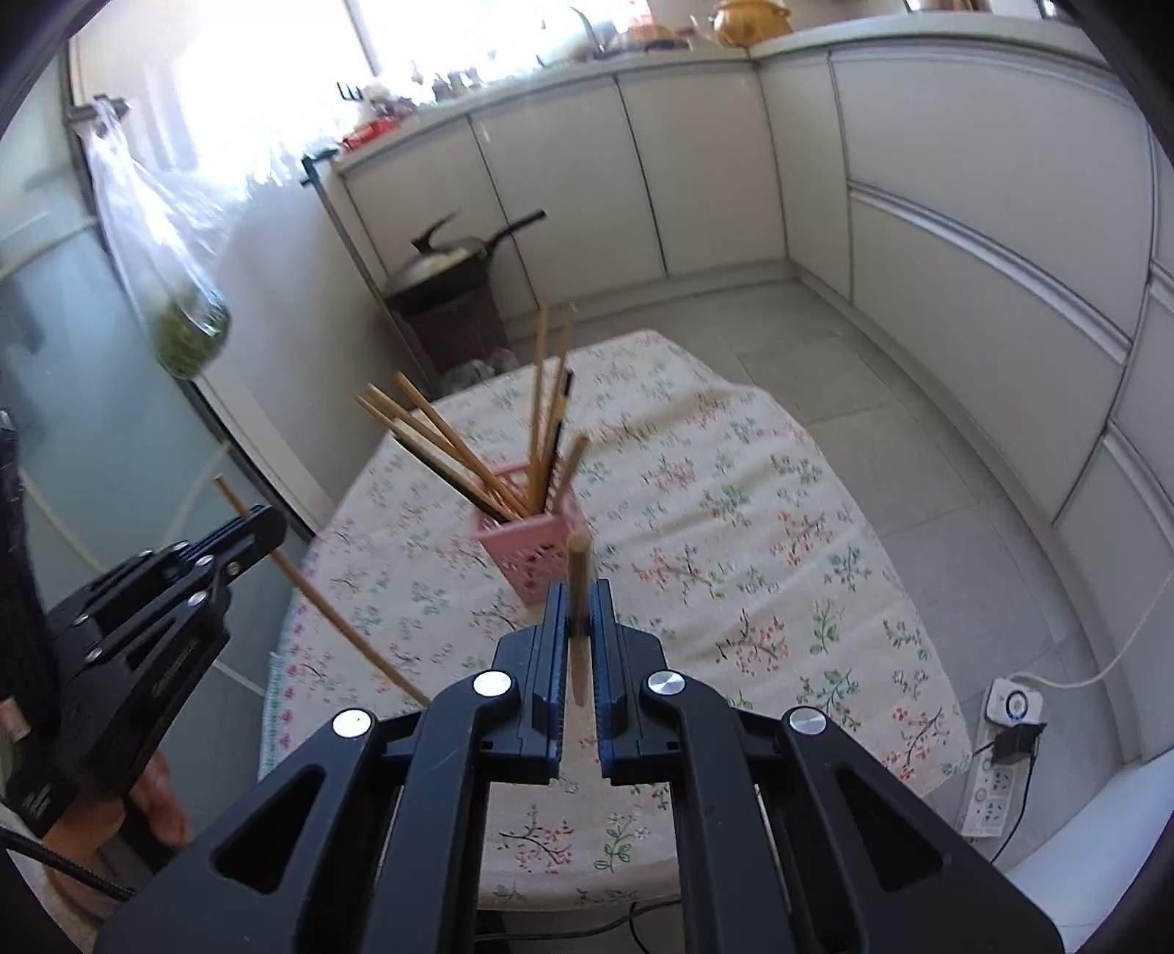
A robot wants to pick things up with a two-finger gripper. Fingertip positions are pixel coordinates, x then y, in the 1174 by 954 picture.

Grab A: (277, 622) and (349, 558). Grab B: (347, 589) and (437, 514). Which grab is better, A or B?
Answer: A

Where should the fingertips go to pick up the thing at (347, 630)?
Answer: [[290, 586], [319, 627]]

